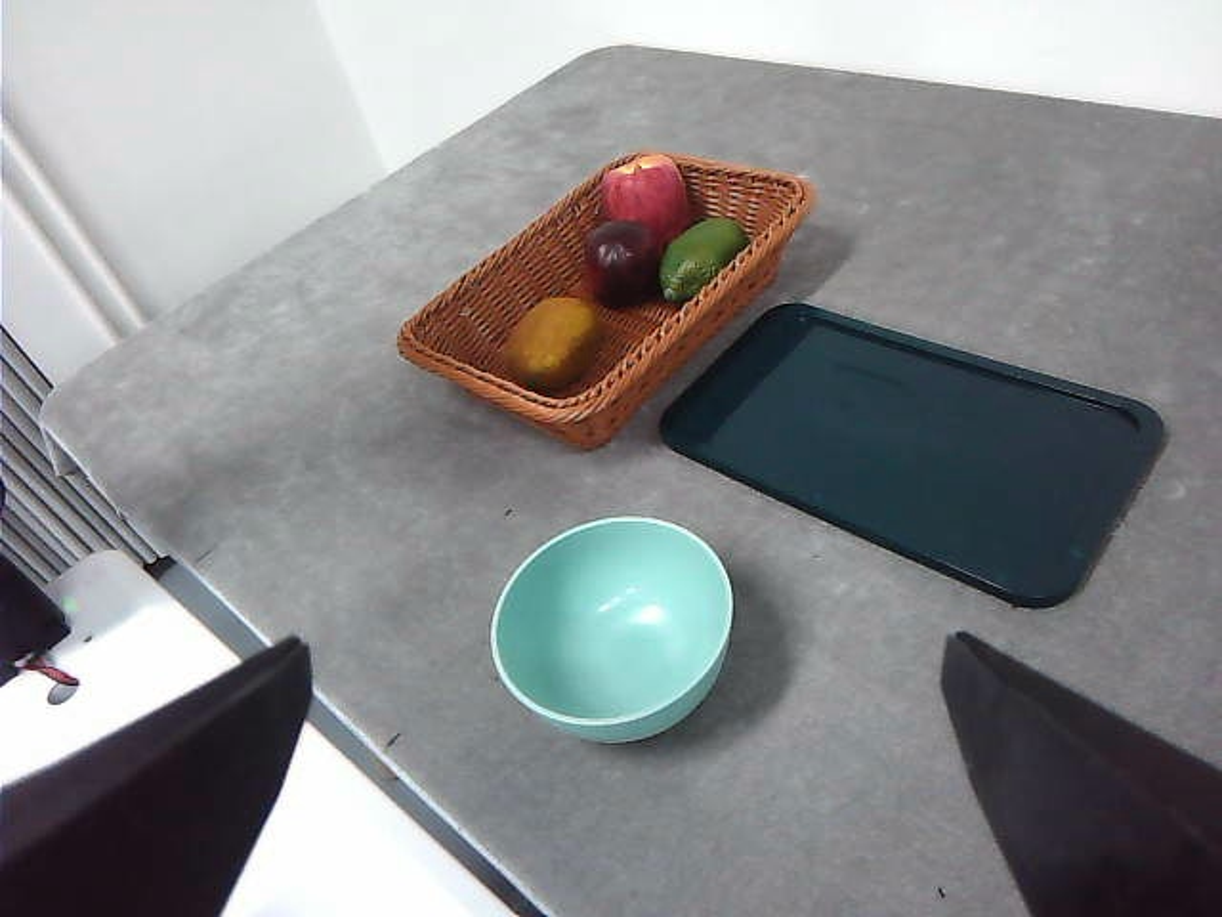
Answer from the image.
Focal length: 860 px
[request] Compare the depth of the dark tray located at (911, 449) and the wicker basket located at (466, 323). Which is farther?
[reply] Farther: the wicker basket
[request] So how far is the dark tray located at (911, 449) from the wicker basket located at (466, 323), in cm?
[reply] About 33.1 centimetres apart.
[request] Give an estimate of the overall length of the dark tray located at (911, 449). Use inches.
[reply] 10.7 inches, roughly.
